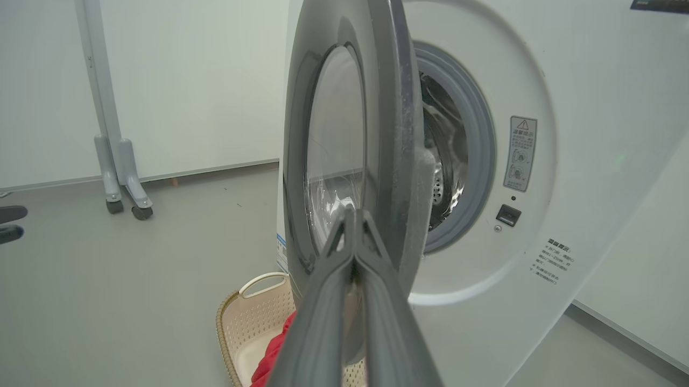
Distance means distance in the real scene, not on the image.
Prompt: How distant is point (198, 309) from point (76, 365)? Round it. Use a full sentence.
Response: Point (76, 365) and point (198, 309) sit about 24 centimeters from each other.

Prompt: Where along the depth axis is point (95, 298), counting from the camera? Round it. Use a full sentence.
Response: Seen from the camera, point (95, 298) lies at a depth of 63 centimeters.

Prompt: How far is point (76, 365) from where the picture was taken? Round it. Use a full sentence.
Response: The depth of point (76, 365) is 49 centimeters.

